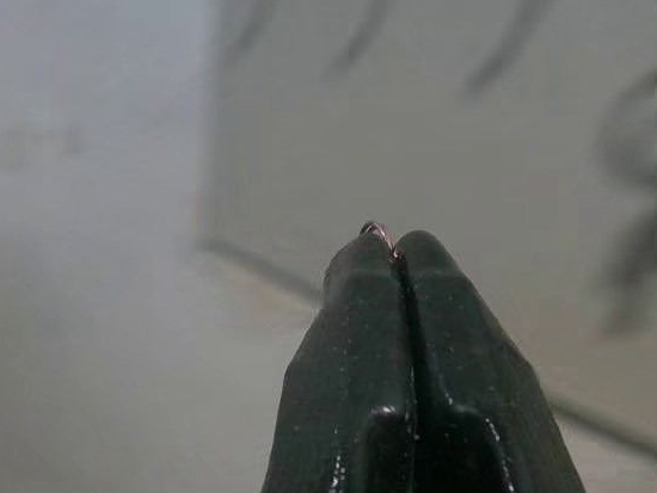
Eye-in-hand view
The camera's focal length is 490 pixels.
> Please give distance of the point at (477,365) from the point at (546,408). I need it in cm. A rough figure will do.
1 centimeter.
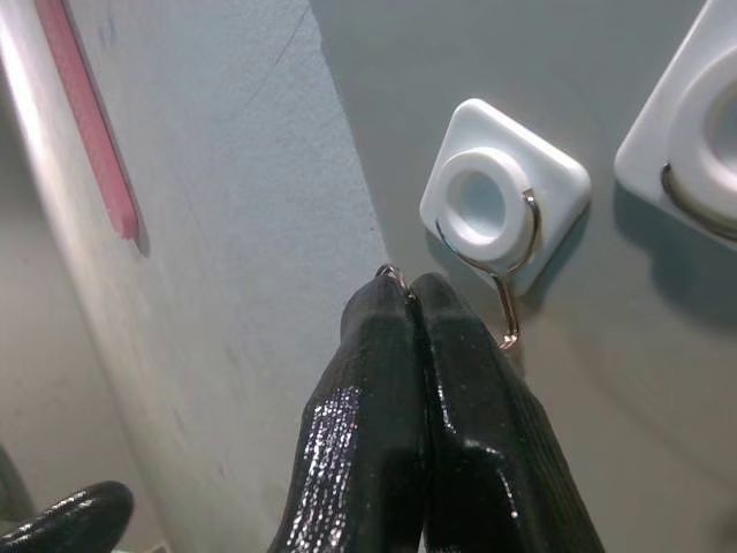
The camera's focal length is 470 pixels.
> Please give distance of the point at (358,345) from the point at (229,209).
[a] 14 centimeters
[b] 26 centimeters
b
